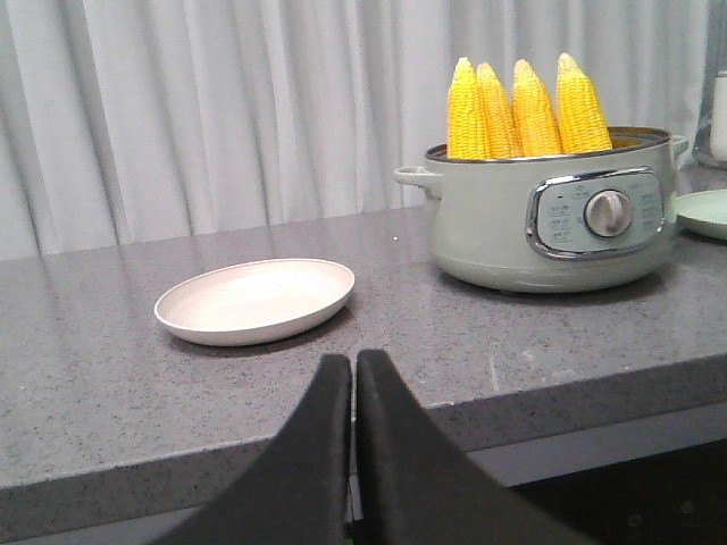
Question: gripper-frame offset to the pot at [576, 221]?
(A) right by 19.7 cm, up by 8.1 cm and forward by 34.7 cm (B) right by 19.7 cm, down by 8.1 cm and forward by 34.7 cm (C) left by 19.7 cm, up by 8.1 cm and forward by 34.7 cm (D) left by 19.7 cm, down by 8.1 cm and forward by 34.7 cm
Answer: (B) right by 19.7 cm, down by 8.1 cm and forward by 34.7 cm

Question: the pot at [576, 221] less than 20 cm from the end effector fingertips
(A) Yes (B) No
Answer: (B) No

